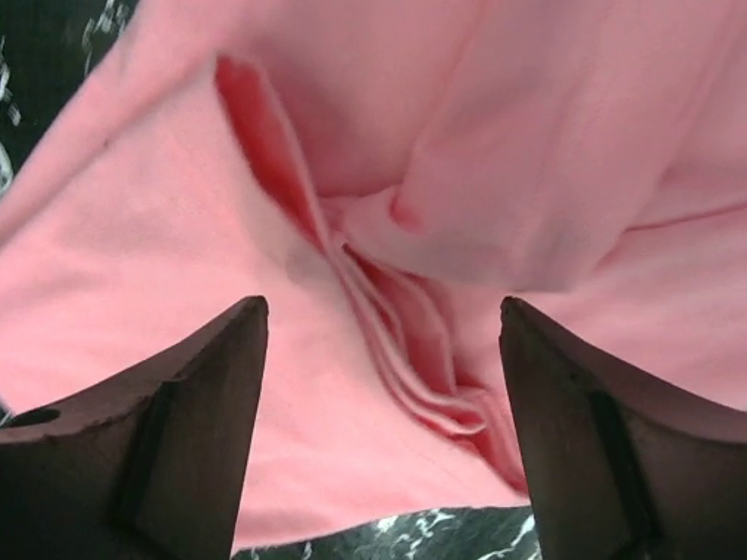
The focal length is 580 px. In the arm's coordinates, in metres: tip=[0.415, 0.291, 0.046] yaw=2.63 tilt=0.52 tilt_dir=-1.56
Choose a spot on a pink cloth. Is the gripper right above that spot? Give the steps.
Pink cloth: pixel (565, 94)
Spot straight below the gripper: (398, 278)
Error right in the image ≈ 0.040 m
Error up in the image ≈ 0.055 m
Image right, in the arm's axes = (cos(yaw), sin(yaw)) = (cos(2.63), sin(2.63)) = (-0.872, 0.490)
Image up, in the arm's axes = (-sin(yaw), cos(yaw)) = (-0.490, -0.872)
Move = error right · image right + error up · image up = 0.040 · (-0.872, 0.490) + 0.055 · (-0.490, -0.872) = (-0.062, -0.028) m
Goal = tip + move = (0.415, 0.291) + (-0.062, -0.028) = (0.353, 0.263) m
Length of the move = √((-0.062)² + (-0.028)²) = 0.068 m
Lined up (within 0.02 m)? 0.068 ≥ 0.02, so no
